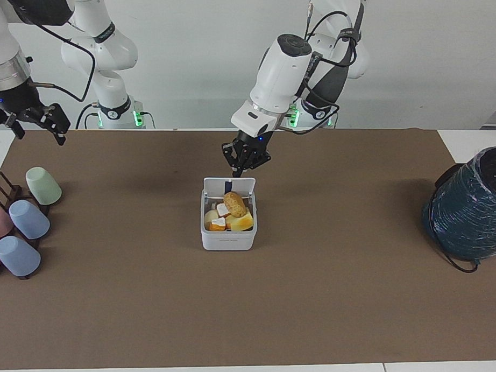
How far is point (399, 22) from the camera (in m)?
1.585
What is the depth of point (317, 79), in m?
0.680
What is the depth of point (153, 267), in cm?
92.1
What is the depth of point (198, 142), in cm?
121.0
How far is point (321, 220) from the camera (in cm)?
102.4
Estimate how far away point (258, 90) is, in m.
0.667
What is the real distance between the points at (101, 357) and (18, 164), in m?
0.723
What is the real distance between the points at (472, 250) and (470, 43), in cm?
135.3
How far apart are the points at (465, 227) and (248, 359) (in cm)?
66.2
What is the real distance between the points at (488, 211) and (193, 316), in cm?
77.4
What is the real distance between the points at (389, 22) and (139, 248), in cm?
156.6
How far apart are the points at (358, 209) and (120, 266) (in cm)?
74.2
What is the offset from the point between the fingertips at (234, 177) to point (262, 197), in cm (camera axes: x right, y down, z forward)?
9.9, 5.6, 21.7
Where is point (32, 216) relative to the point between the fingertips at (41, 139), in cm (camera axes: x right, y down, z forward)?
-12.1, 17.9, 17.5
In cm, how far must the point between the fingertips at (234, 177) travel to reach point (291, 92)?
27.9
